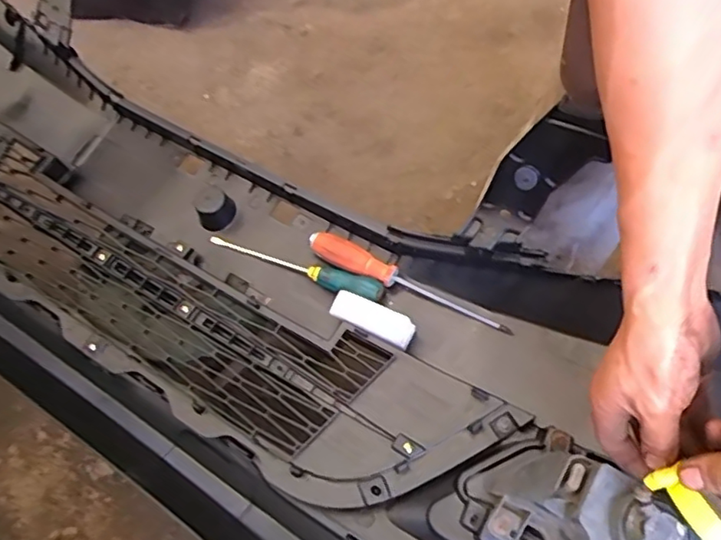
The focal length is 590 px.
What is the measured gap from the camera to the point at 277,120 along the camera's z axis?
1343 millimetres

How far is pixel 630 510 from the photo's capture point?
16.09 inches

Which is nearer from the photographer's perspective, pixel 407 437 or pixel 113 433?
pixel 407 437

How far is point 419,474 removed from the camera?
574 millimetres

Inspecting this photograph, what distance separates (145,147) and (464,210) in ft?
1.906

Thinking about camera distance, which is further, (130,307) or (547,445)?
(130,307)

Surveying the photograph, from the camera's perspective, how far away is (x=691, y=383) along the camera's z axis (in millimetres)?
374

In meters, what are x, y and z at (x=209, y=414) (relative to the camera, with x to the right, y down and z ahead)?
(-0.164, 0.156, 0.640)

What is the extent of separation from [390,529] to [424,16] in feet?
4.150

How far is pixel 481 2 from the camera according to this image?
57.44 inches

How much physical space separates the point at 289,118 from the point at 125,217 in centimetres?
61.7

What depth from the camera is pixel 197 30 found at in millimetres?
1503

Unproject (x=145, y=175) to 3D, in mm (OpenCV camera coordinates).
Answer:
(-309, -136, 849)

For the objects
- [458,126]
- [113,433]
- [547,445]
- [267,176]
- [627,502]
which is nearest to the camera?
[627,502]

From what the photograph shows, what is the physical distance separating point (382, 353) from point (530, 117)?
74.6cm

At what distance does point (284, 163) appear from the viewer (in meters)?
1.248

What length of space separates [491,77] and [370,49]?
34.7cm

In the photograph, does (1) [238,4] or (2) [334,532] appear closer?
(2) [334,532]

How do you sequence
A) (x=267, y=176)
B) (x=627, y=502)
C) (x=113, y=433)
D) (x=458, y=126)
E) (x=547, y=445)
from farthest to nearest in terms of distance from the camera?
1. (x=458, y=126)
2. (x=267, y=176)
3. (x=113, y=433)
4. (x=547, y=445)
5. (x=627, y=502)

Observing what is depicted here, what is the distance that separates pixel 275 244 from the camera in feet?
2.504

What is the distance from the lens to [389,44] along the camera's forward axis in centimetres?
148.1

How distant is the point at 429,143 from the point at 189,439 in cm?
81.9

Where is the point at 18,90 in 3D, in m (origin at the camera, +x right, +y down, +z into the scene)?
(-0.505, -0.266, 0.874)
